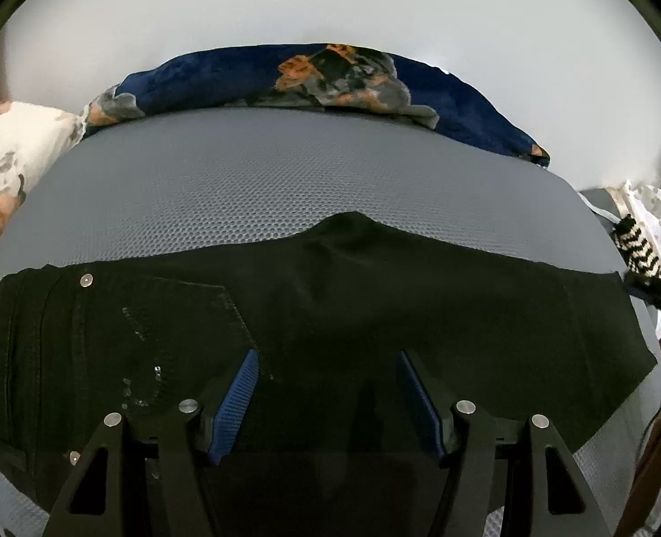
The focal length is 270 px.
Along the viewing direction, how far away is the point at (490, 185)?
~34.4cm
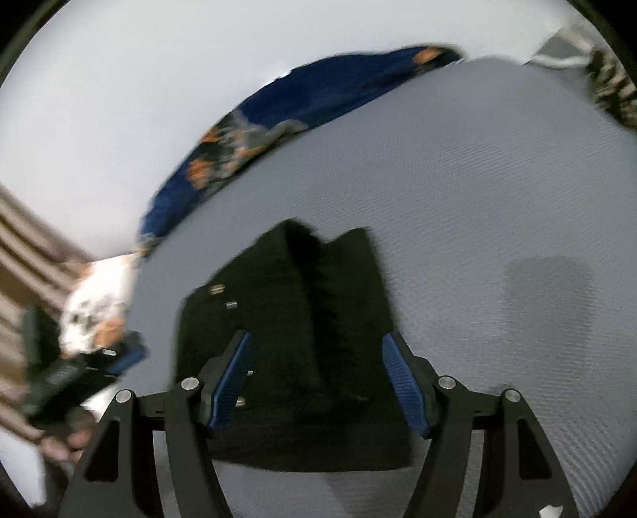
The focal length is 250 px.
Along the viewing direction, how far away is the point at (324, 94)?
~36.6cm
